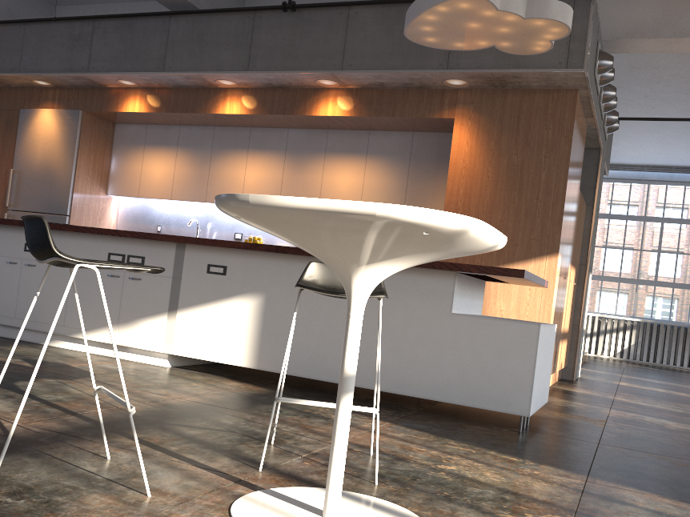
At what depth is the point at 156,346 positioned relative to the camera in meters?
5.17

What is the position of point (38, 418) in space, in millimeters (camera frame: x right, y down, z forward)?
(-1342, 699, 3088)

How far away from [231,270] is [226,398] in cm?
112

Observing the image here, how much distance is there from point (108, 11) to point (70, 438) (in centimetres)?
762

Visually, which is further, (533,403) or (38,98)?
(38,98)

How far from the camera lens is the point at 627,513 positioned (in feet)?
8.74

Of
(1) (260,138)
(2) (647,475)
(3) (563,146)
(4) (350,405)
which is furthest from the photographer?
(1) (260,138)

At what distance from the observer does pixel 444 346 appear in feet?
14.3

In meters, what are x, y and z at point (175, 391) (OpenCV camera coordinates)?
(-1.00, 0.79, 4.18)

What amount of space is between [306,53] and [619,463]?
15.4 feet

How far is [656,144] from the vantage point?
12.7 metres

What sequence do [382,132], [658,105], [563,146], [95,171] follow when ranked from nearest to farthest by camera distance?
[563,146], [382,132], [95,171], [658,105]

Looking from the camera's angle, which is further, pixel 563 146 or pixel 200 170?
pixel 200 170

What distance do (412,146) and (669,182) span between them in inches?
363

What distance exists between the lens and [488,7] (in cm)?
466

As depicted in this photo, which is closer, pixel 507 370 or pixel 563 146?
pixel 507 370

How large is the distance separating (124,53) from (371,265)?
252 inches

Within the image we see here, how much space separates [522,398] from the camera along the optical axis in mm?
4145

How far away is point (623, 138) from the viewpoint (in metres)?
12.5

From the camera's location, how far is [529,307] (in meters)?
6.23

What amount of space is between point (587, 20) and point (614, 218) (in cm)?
977

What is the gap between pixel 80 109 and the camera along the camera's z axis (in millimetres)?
8417

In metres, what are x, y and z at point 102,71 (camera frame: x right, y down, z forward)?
(-2.60, -2.00, 7.70)
